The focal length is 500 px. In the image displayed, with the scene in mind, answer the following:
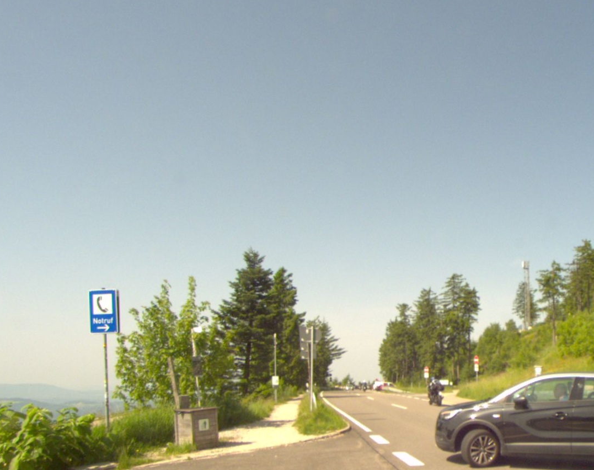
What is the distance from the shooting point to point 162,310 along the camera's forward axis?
17.2 m

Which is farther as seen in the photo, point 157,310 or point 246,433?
point 157,310

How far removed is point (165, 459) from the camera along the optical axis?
11.1 m

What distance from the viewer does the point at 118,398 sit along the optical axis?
50.9 feet

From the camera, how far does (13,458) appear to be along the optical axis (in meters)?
9.17

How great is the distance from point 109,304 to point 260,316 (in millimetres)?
27147

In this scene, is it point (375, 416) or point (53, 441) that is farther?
point (375, 416)

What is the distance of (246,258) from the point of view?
135ft

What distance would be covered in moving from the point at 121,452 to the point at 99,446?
1.19 meters

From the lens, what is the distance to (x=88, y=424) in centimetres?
1004

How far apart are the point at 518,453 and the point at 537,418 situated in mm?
632

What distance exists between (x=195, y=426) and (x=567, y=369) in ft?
92.9

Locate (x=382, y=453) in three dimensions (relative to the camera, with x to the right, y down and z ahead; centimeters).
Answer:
(169, 442, 973)

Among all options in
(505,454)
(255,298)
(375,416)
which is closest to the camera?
(505,454)

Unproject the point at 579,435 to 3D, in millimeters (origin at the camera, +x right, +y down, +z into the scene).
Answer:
(4139, 2829, 6356)

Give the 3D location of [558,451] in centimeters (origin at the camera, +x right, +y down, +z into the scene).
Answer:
(388, 312, 646)

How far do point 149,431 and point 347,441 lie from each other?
4690 millimetres

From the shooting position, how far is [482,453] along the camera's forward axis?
277 inches

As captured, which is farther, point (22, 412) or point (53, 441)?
point (22, 412)

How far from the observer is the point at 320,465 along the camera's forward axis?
28.4 feet

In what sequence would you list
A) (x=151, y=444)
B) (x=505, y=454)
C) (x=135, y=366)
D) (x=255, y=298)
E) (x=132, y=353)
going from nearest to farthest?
(x=505, y=454) < (x=151, y=444) < (x=135, y=366) < (x=132, y=353) < (x=255, y=298)

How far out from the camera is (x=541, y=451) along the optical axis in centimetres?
660

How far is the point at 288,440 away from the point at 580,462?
8.03m
